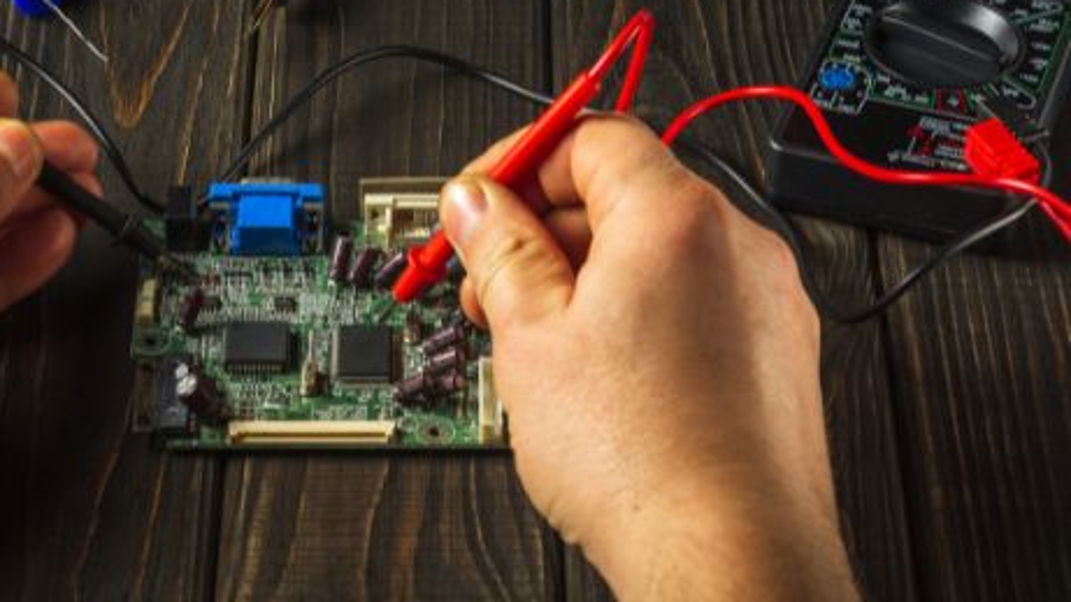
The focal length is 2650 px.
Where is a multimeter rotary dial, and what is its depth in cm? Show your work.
Pixel: (944, 43)
Endpoints: (865, 36), (1023, 49)
Apparent size = √((1023 - 865)² + (49 - 36)²) = 159 px
True size ≈ 4.0 cm
Distance from the camera = focal length × true size / apparent size = 2650 × 4.0 / 159 = 66.7 cm
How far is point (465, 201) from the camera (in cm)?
58.6
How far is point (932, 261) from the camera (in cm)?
64.4
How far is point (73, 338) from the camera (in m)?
0.653
